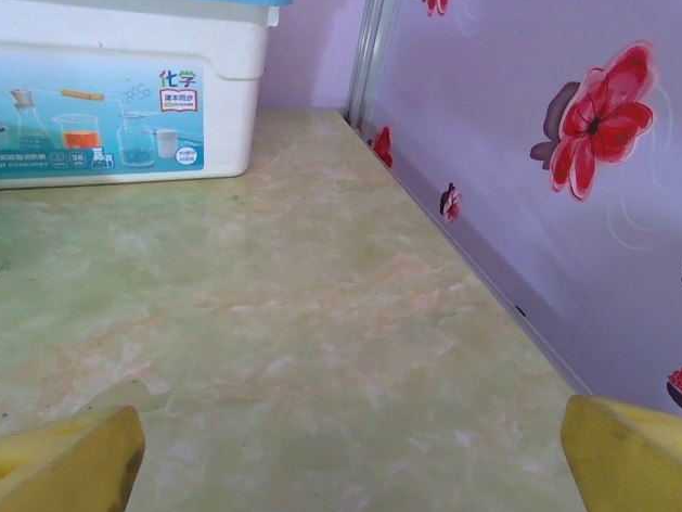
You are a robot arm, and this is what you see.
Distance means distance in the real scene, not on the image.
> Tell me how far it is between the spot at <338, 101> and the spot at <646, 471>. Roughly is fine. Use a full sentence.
Between the spot at <338, 101> and the spot at <646, 471>, the distance is 651 millimetres.
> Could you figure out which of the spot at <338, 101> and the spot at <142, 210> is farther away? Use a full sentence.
Of the two, the spot at <338, 101> and the spot at <142, 210>, the farther is the spot at <338, 101>.
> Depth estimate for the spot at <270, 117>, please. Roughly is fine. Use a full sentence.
Relative to the camera, the spot at <270, 117> sits at a depth of 571 millimetres.
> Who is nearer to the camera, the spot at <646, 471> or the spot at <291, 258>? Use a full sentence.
Comparing the spot at <646, 471> with the spot at <291, 258>, the nearer to the camera is the spot at <646, 471>.
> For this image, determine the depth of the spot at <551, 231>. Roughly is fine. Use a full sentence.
From the lens, the spot at <551, 231> is about 380 millimetres away.
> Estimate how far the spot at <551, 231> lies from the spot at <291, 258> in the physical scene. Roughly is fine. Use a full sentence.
The distance separating the spot at <291, 258> and the spot at <551, 231> is roughly 235 millimetres.
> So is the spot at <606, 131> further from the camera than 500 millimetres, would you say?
No.
